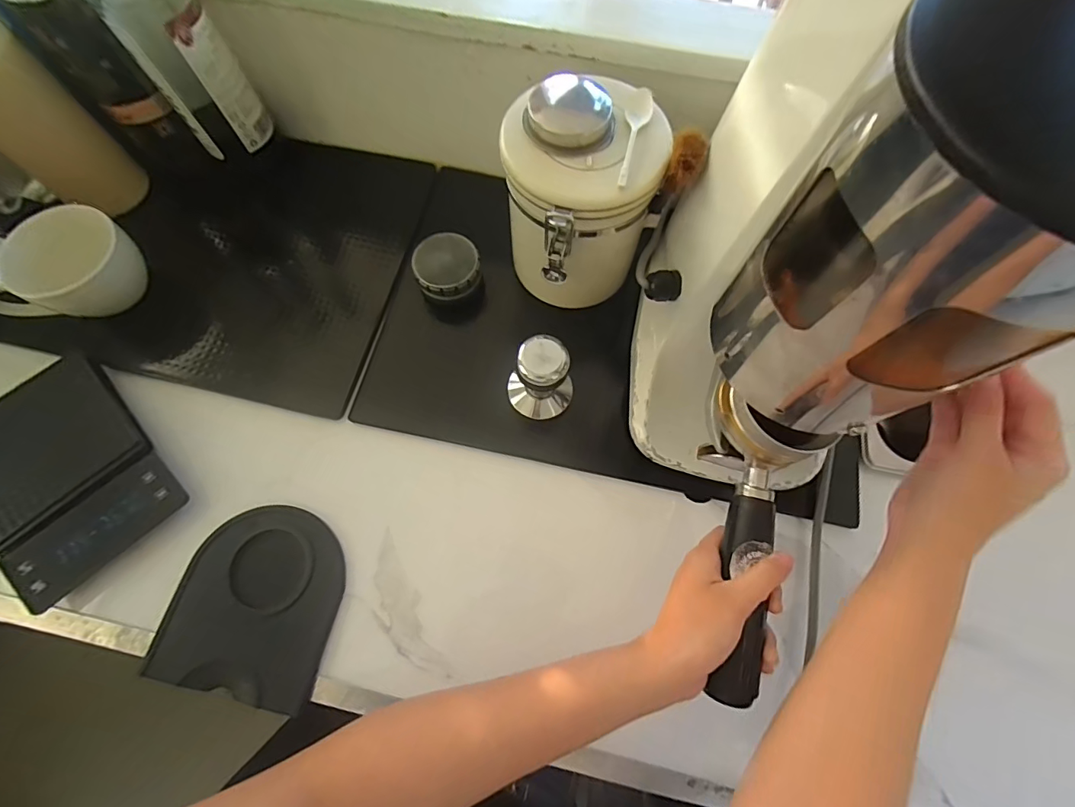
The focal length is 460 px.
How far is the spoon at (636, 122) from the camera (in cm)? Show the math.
Edge pixels: (652, 93), (617, 185)
True span across the view ≈ 7.0 cm
Span in the image = sqrt((652 - 617)^2 + (185 - 93)^2) = 98 px
Distance = focal length * true span / span in the image = 460 * 7.0 / 98 = 32.9 cm
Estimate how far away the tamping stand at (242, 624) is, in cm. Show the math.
Edge pixels: (297, 507), (234, 699)
True span across the view ≈ 16.0 cm
Span in the image = sqrt((297 - 234)^2 + (699 - 507)^2) = 202 px
Distance = focal length * true span / span in the image = 460 * 16.0 / 202 = 36.4 cm
